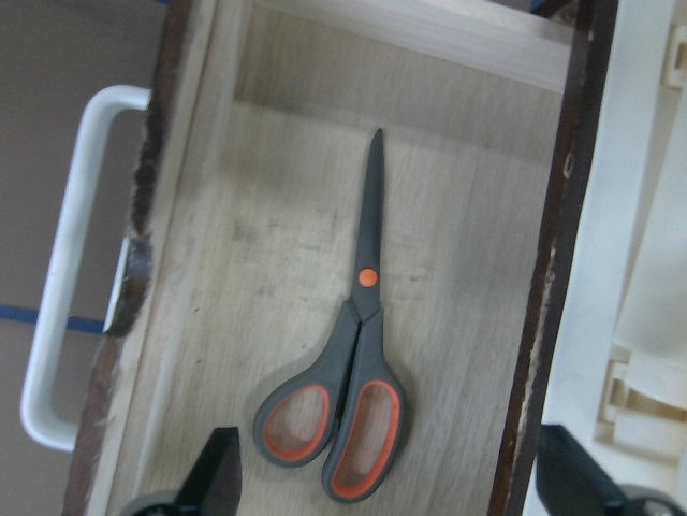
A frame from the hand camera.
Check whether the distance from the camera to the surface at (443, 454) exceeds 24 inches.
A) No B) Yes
A
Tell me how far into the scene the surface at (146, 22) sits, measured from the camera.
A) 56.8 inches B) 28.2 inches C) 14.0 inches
C
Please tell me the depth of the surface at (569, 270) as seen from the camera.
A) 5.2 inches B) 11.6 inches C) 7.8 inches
C
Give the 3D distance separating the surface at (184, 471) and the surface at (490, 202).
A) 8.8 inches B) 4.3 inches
A
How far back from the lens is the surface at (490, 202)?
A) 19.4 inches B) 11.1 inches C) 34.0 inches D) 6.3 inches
B
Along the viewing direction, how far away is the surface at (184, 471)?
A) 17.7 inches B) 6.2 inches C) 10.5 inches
C
